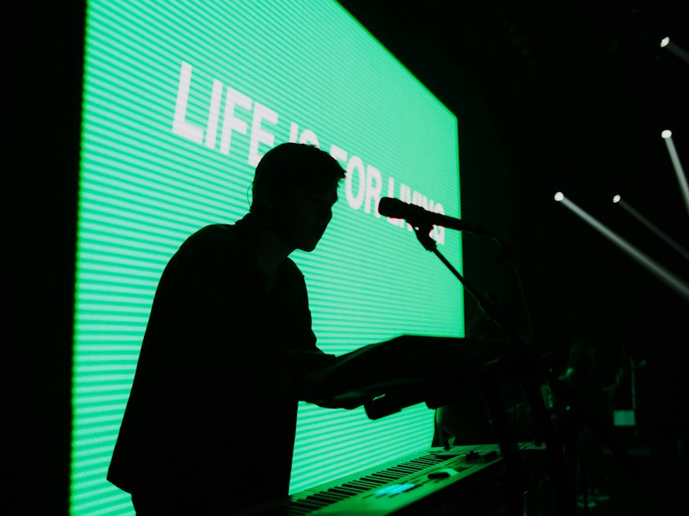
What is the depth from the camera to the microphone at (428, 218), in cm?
150.6
